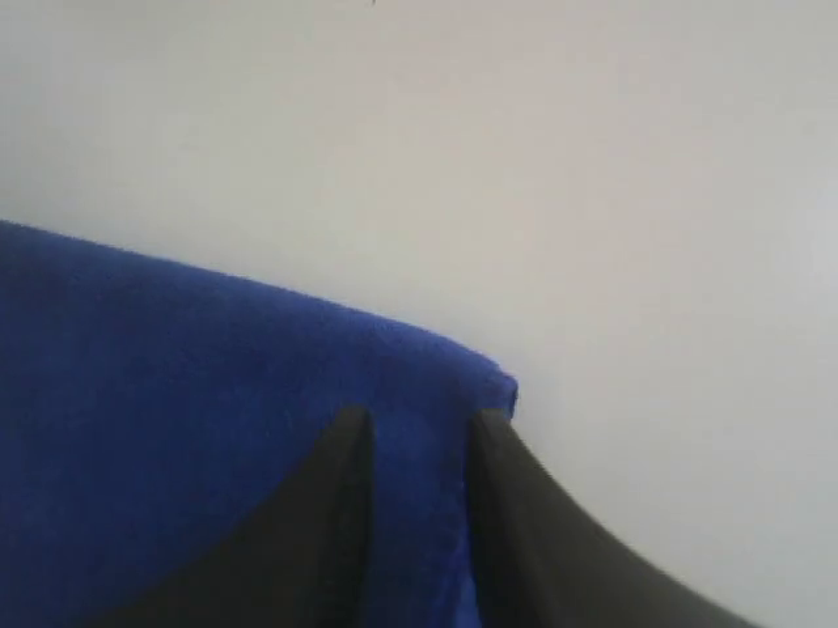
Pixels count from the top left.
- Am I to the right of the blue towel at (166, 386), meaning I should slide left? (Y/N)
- Y.
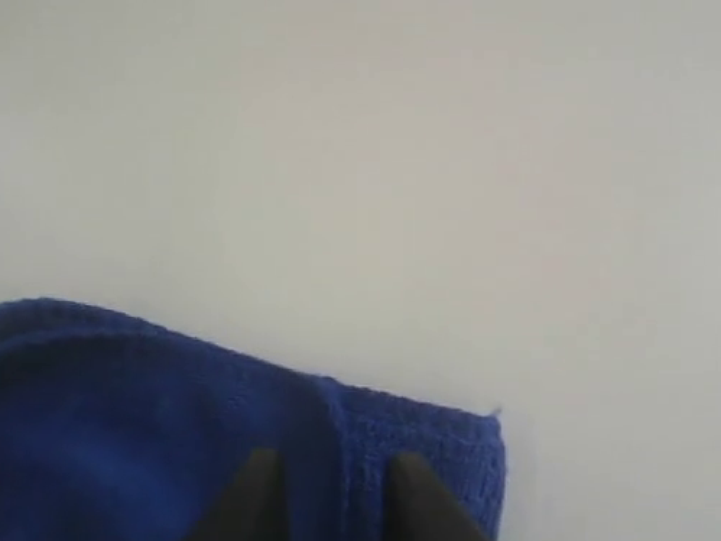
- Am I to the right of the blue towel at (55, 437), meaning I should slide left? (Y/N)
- Y.
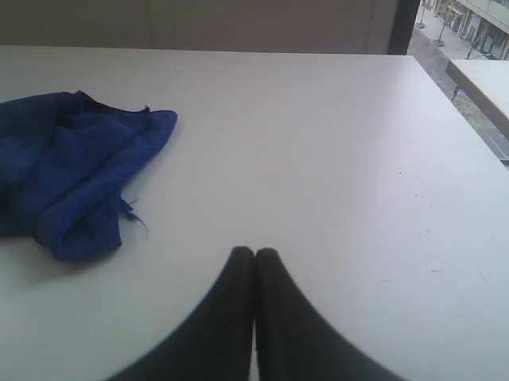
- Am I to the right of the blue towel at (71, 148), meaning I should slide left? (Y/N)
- Y.
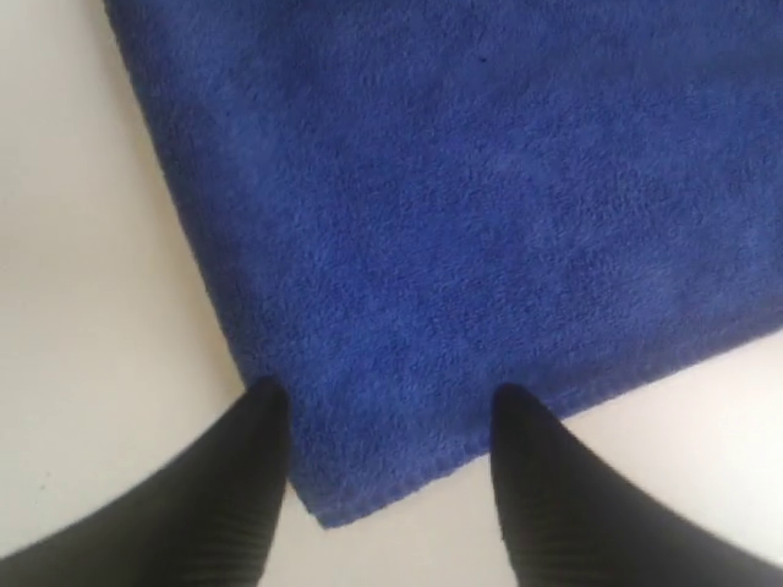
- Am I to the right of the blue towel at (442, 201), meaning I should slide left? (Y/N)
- N.
